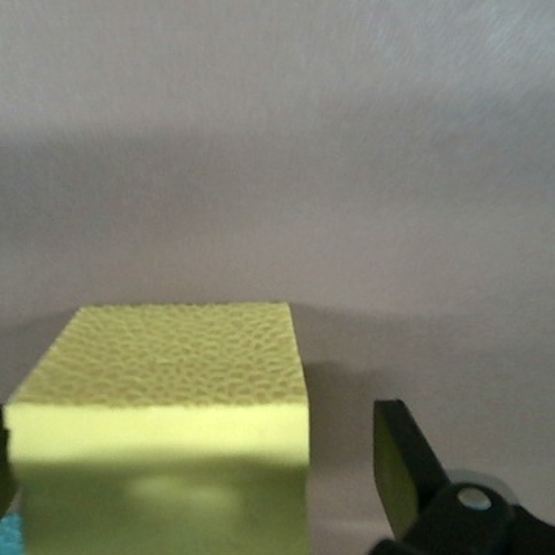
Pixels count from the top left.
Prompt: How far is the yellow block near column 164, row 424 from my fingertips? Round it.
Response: Around 5 cm.

